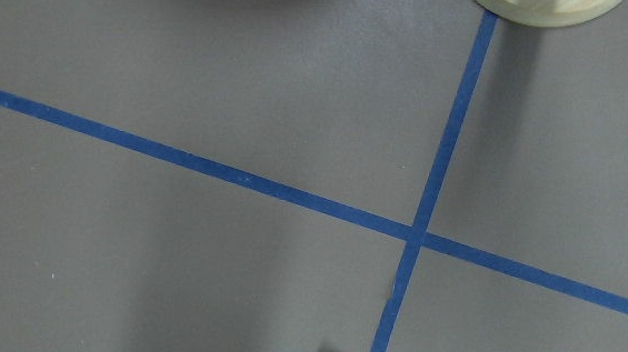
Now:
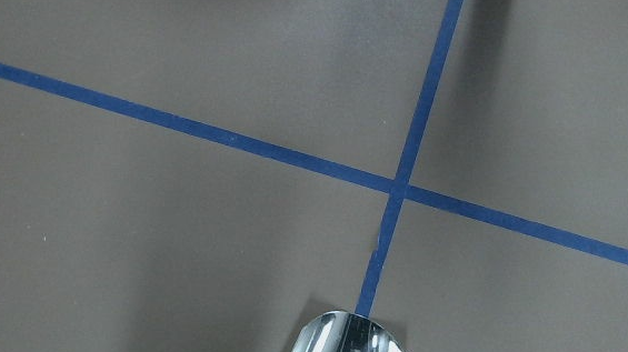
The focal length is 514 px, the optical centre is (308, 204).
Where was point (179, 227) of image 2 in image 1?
[190, 268]
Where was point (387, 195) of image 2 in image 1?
[404, 243]
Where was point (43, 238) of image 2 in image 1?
[51, 275]
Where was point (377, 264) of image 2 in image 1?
[391, 313]
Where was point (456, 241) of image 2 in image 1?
[472, 291]
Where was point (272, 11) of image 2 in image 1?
[292, 48]
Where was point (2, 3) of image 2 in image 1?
[13, 31]
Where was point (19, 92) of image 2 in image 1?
[29, 124]
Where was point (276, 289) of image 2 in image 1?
[287, 334]
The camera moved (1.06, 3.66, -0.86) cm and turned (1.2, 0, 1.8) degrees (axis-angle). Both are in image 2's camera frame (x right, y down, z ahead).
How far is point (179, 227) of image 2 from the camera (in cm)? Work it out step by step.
Match in image 1: (190, 268)
Lens distortion: small
With the camera's turn undone = (190, 268) rotated by (-1.2, 0, -1.8) degrees = (192, 283)
Disparity in y = 283 − 227 = 56 px
Pixels from centre = 283 − 204 = 79 px
Depth = (focal length × move down − pixels from centre × move ahead) / disparity = (514 × 3.66 − 79 × (-0.86)) / 56 = (1881.24 − (-67.94)) / 56 = 1949.18 / 56 = 34.8 cm
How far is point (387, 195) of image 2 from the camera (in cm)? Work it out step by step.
Match in image 1: (404, 243)
Lens distortion: small
With the camera's turn undone = (404, 243) rotated by (-1.2, 0, -1.8) degrees = (406, 251)
Disparity in y = 251 − 195 = 56 px
Pixels from centre = 251 − 204 = 47 px
Depth = (focal length × move down − pixels from centre × move ahead) / disparity = (514 × 3.66 − 47 × (-0.86)) / 56 = (1881.24 − (-40.42)) / 56 = 1921.66 / 56 = 34.3 cm
